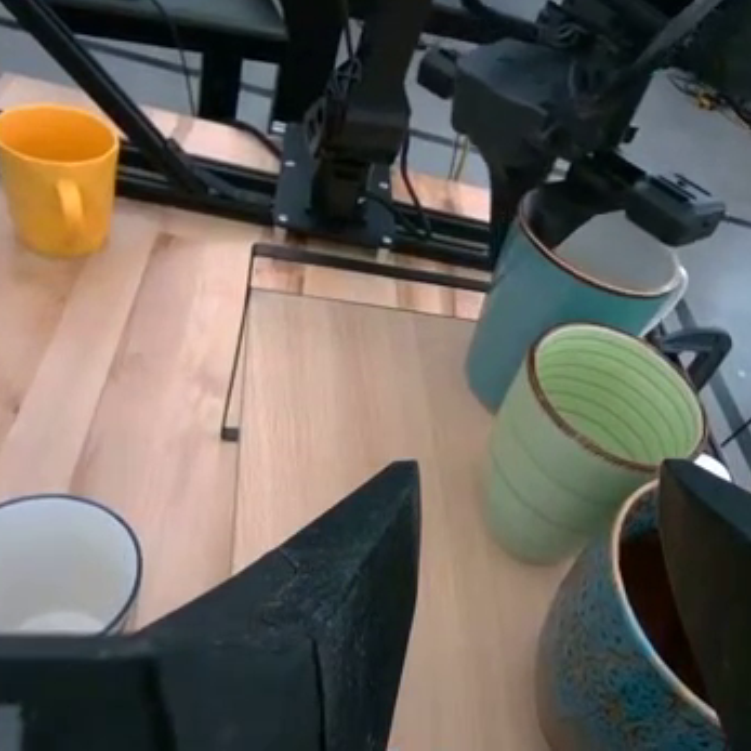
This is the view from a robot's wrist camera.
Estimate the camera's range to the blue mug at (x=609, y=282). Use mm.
346
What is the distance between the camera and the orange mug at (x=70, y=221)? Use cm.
54.4
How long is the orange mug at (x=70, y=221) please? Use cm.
12.1
